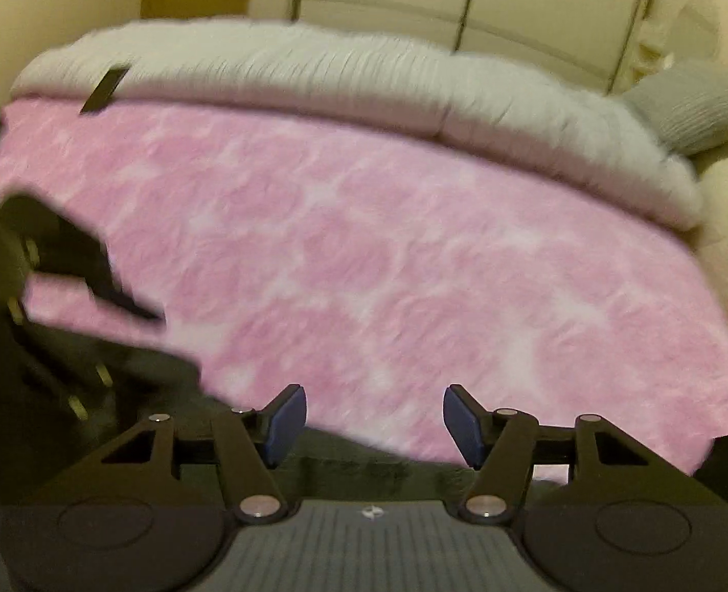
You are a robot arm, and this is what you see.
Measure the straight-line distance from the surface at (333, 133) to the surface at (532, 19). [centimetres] approximately 163.2 cm
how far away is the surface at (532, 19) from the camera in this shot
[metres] approximately 1.384 m
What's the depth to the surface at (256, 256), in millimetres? approximately 339 mm
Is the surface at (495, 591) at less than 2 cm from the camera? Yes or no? no
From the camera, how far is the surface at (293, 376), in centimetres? approximately 25.5 cm
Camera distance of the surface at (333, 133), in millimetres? approximately 568 mm
